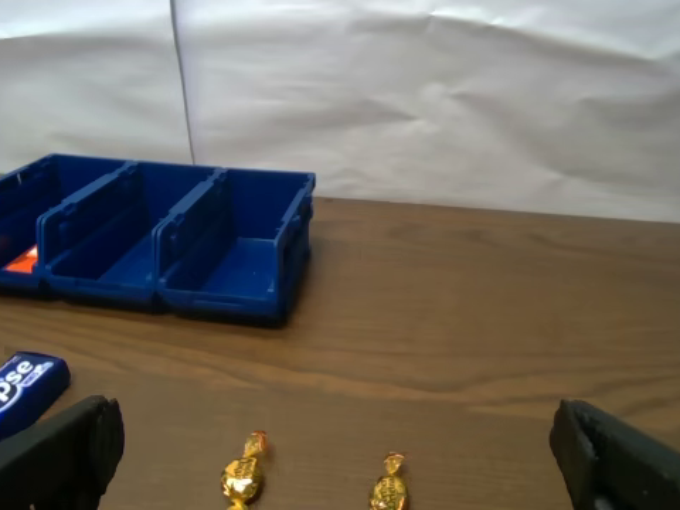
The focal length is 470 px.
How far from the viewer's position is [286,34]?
0.53 m

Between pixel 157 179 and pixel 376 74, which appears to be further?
pixel 376 74

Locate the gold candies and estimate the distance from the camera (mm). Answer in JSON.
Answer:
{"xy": [245, 472], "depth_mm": 259}

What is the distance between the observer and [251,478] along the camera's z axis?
0.842ft

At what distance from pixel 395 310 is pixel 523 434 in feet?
0.49

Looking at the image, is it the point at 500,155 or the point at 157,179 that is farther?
the point at 500,155

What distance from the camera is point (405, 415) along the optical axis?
12.22 inches

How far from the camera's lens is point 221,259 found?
0.47 metres

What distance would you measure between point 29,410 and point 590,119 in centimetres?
59.8

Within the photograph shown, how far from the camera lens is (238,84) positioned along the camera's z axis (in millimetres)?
561

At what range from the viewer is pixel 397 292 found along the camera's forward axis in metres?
0.44

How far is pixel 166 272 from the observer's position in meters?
0.37

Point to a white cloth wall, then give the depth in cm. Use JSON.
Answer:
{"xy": [488, 98], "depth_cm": 53.5}

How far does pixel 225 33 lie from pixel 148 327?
352 millimetres

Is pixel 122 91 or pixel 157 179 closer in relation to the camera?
pixel 157 179

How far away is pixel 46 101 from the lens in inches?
23.88

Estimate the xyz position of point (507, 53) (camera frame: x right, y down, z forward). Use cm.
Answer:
(18.5, -22.2, 51.0)

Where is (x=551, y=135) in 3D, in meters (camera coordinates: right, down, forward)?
(0.250, -0.141, 0.546)

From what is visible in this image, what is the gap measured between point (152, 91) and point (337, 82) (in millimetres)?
233
